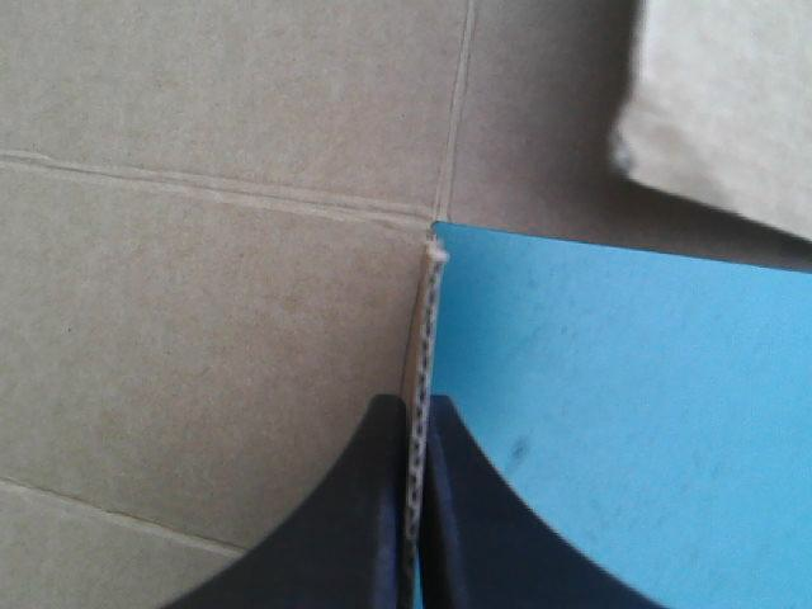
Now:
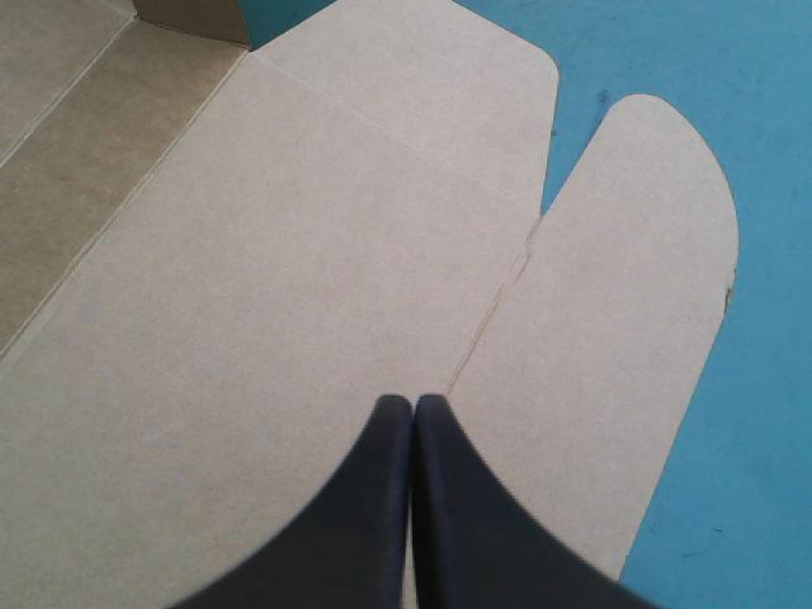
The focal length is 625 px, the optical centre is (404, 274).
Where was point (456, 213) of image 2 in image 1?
hidden
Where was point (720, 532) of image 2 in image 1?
out of view
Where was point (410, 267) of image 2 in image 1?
out of view
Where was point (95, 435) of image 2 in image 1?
out of view
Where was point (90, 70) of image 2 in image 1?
out of view
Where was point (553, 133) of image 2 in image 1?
hidden
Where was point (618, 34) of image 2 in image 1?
[562, 357]
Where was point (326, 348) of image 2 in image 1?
out of view
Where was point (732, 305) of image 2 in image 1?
out of view
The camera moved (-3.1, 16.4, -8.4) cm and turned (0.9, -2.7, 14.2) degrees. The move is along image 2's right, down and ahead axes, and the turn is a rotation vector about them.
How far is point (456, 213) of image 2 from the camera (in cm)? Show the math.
In image 1: hidden, so can't triangulate
Estimated depth ≈ 33.2 cm
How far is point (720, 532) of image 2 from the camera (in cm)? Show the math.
In image 1: out of view, so can't triangulate
Estimated depth ≈ 27.6 cm
